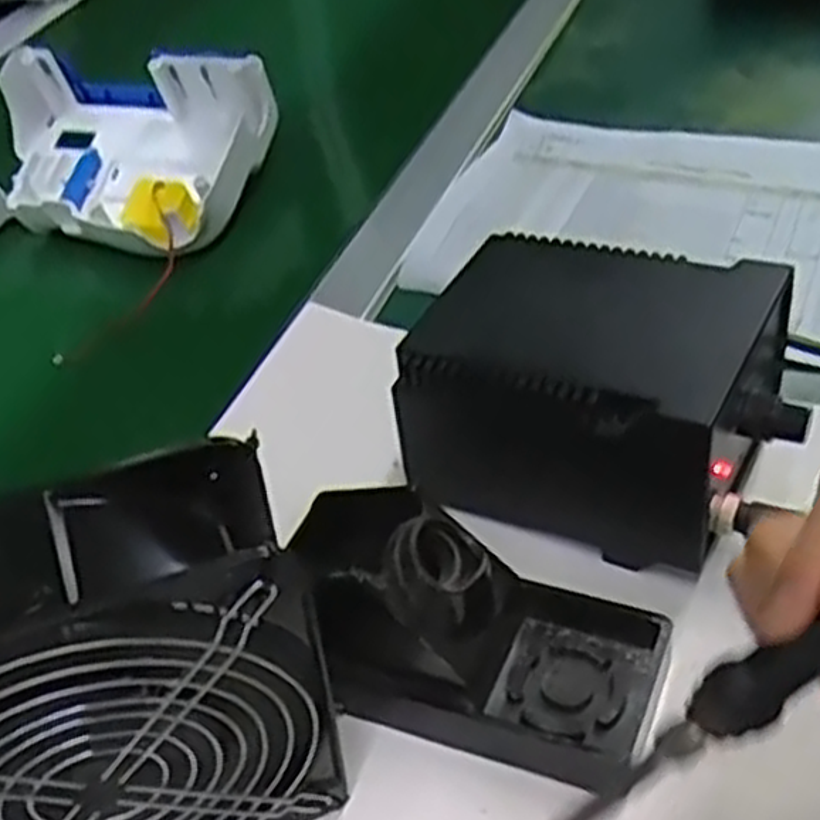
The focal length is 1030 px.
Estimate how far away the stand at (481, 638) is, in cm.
39.3
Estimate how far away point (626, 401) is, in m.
0.421
